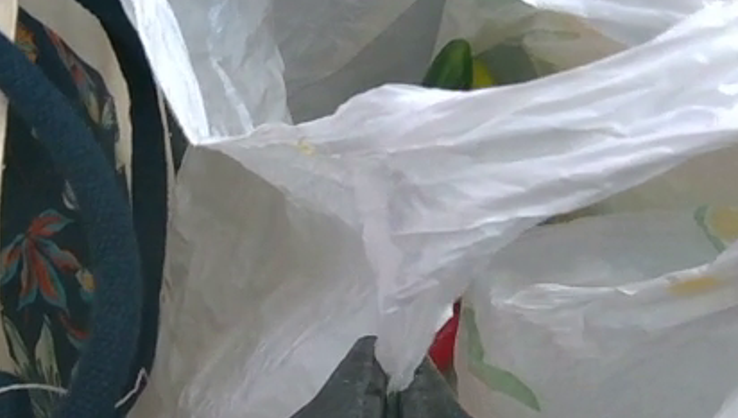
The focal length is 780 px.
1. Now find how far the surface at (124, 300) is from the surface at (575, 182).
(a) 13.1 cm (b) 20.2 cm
(a) 13.1 cm
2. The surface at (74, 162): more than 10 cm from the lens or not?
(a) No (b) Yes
(b) Yes
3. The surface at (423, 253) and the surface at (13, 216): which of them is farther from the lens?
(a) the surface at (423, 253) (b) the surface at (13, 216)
(b) the surface at (13, 216)
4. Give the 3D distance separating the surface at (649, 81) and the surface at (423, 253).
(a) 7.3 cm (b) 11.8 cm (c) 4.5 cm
(c) 4.5 cm
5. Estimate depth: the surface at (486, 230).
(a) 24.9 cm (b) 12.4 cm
(b) 12.4 cm
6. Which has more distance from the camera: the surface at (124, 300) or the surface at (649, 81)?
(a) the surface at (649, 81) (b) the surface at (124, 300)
(b) the surface at (124, 300)
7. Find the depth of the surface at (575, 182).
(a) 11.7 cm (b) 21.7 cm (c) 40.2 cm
(a) 11.7 cm
